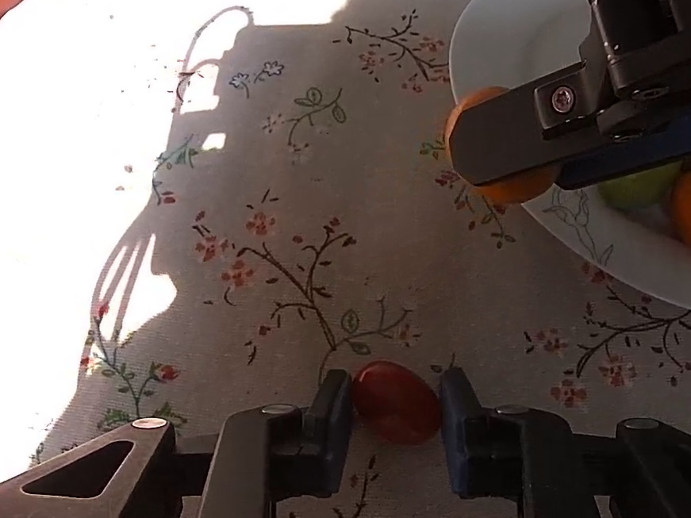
* **greater camera distance (the tomato @ column 393, row 400, the white plate @ column 525, row 24):** The white plate.
* **the tomato @ column 393, row 400 breadth:** 1.1 inches.
